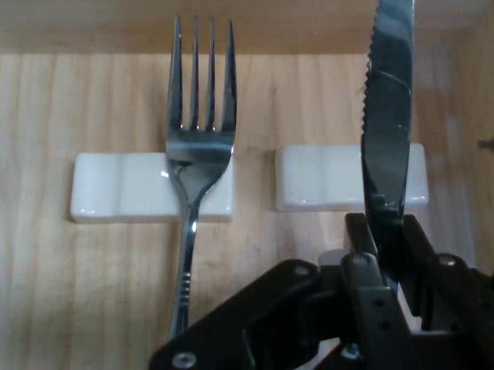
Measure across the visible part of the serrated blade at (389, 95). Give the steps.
True size ≈ 1.4 cm
Edges: (364, 95), (410, 96)
Size in the image = √((410 - 364)² + (96 - 95)²) = 46 px
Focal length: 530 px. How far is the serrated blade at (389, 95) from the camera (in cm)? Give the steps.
Distance = focal length × true size / size in the image = 530 × 1.4 / 46 = 16.1 cm
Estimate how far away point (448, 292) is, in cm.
12.0
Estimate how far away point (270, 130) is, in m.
0.277
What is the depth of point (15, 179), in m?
0.261
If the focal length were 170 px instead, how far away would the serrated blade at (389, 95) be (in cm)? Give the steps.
Distance = focal length × true size / size in the image = 170 × 1.4 / 46 = 5.2 cm
